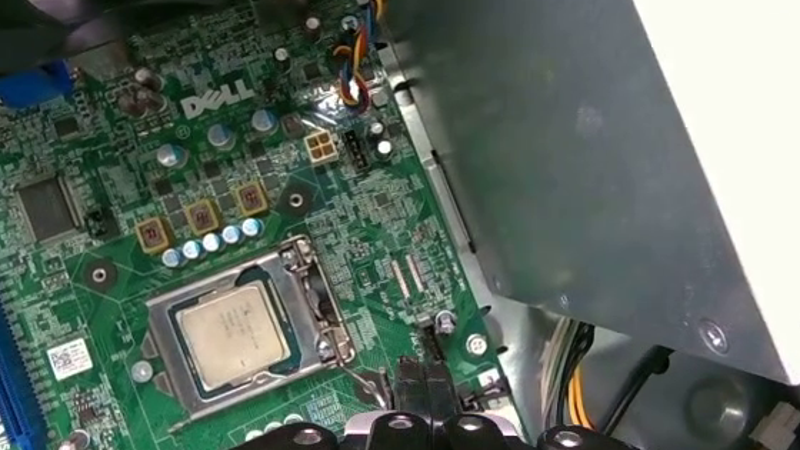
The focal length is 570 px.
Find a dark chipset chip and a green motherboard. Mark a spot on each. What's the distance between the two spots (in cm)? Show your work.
Dark chipset chip: pixel (49, 210), depth ≈ 20.1 cm
Green motherboard: pixel (90, 189), depth ≈ 20.5 cm
Difference across the image ≈ 1.5 cm
Depth difference = 20.5 - 20.1 = 0.4 cm
Total distance = √(difference across the image² + depth difference²) = √(1.5² + 0.4²) = 1.6 cm
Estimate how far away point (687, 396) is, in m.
0.239
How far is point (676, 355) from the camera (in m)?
0.238
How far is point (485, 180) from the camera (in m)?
0.185
